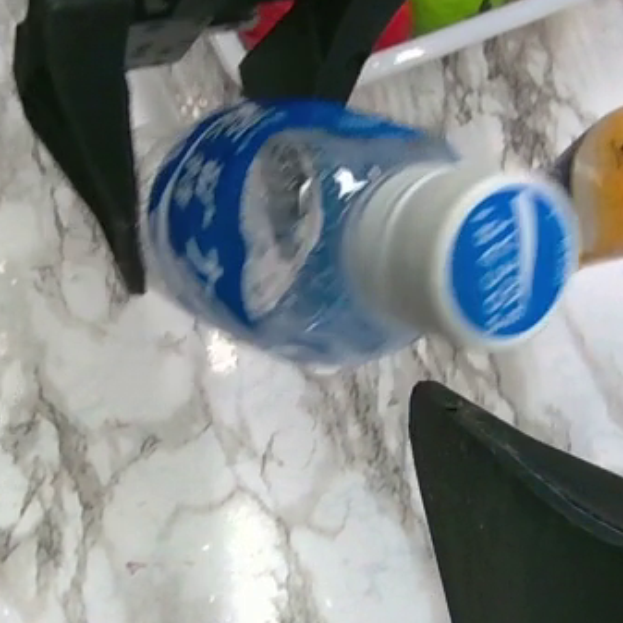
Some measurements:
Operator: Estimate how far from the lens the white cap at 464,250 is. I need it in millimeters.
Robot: Roughly 112mm.
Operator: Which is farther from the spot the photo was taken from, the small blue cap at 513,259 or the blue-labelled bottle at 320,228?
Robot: I think the blue-labelled bottle.
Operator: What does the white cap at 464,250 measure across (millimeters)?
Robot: About 37mm across.
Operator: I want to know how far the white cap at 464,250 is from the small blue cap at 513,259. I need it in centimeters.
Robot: They're about 0.9cm apart.
